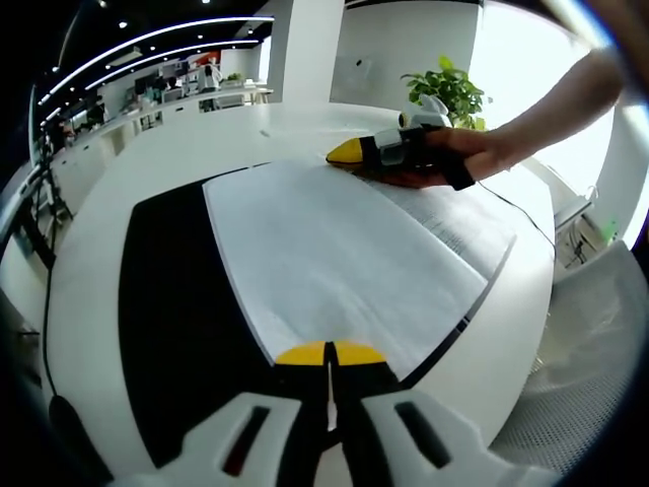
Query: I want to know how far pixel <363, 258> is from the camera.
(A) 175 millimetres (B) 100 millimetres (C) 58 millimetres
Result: (A) 175 millimetres
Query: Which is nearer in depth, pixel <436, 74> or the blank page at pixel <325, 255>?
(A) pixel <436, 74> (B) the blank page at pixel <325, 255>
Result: (B) the blank page at pixel <325, 255>
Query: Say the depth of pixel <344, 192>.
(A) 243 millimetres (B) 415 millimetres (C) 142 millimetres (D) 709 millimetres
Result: (A) 243 millimetres
